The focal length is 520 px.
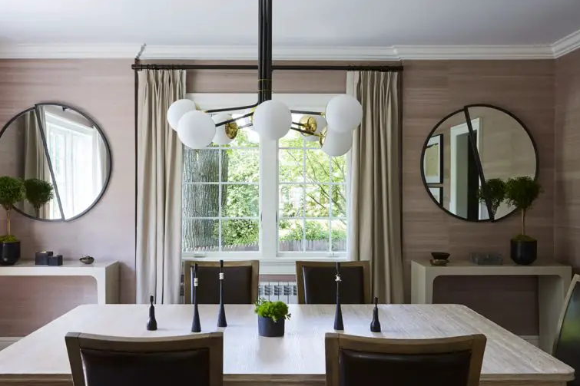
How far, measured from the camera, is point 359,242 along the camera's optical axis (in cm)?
418

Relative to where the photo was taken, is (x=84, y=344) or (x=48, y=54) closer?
(x=84, y=344)

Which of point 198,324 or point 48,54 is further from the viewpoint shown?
point 48,54

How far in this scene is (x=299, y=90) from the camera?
4.28m

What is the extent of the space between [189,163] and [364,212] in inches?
58.5

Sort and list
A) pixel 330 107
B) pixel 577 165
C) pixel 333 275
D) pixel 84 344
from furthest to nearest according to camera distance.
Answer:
1. pixel 577 165
2. pixel 333 275
3. pixel 330 107
4. pixel 84 344

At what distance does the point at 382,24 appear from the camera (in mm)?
3723

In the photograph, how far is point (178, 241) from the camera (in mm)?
4107

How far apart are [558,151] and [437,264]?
141 centimetres

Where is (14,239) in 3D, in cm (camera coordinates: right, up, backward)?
(-208, -35, -386)

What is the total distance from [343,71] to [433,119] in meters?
0.83

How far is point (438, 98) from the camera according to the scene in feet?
14.2

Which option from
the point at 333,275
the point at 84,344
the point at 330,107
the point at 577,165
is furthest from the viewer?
the point at 577,165

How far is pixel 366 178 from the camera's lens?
418 centimetres

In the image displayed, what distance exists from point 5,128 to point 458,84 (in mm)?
3684

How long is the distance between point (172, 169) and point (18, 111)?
1.35 meters

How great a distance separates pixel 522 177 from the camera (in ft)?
13.7

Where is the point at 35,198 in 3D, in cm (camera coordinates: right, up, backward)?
(-202, -4, -408)

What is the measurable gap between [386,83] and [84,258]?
274cm

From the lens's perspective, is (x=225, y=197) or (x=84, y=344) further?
(x=225, y=197)

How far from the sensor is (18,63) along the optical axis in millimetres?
4157

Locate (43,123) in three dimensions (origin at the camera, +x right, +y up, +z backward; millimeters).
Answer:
(-2004, 568, -4174)

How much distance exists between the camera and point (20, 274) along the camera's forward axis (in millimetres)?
3734
